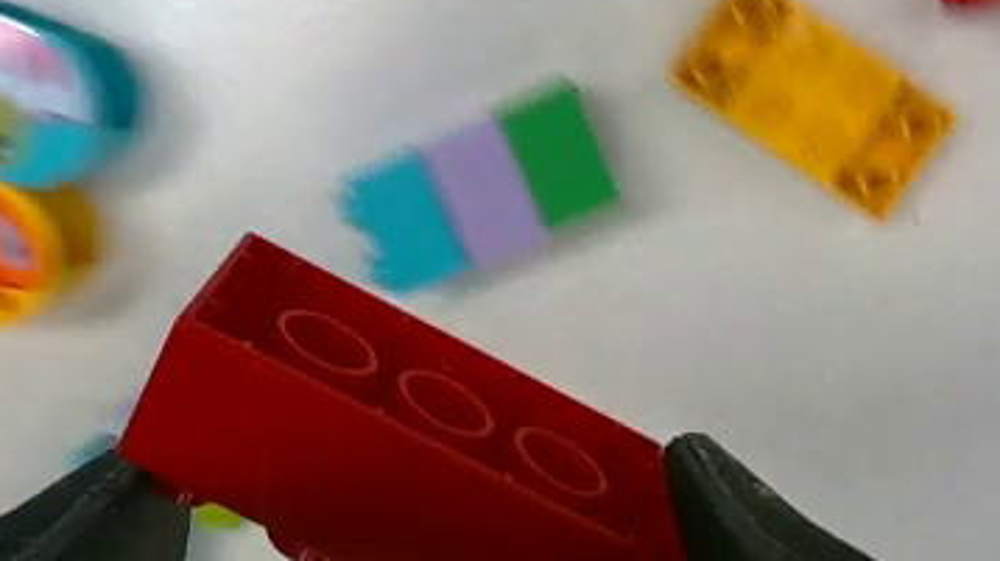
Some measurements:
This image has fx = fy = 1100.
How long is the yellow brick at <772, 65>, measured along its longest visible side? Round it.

My estimate is 6 cm.

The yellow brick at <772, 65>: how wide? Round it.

My estimate is 3 cm.

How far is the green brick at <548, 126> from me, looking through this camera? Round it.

25 cm or so.

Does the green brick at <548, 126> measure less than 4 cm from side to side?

yes

